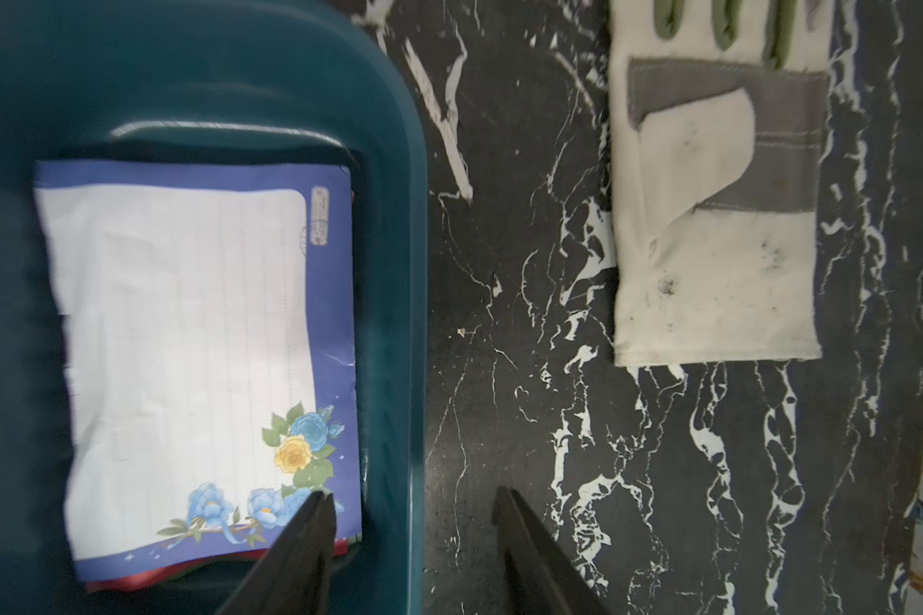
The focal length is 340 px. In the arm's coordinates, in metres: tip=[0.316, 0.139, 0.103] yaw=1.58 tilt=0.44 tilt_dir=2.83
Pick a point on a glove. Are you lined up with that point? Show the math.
Glove: pixel (716, 67)
Going straight down, the gripper lands at: (406, 459)
Offset right in the picture ≈ 0.180 m
Offset up in the picture ≈ 0.174 m
Picture right, in the arm's axes = (cos(yaw), sin(yaw)) = (cos(1.58), sin(1.58)) = (-0.009, 1.000)
Picture up, in the arm's axes = (-sin(yaw), cos(yaw)) = (-1.000, -0.009)
Move = offset right · picture right + offset up · picture up = 0.180 · (-0.009, 1.000) + 0.174 · (-1.000, -0.009) = (-0.176, 0.178) m
Target = tip + move = (0.316, 0.139) + (-0.176, 0.178) = (0.140, 0.317) m
Length of the move = √((-0.176)² + 0.178²) = 0.250 m
Lined up (within 0.02 m)? 0.250 ≥ 0.02, so no
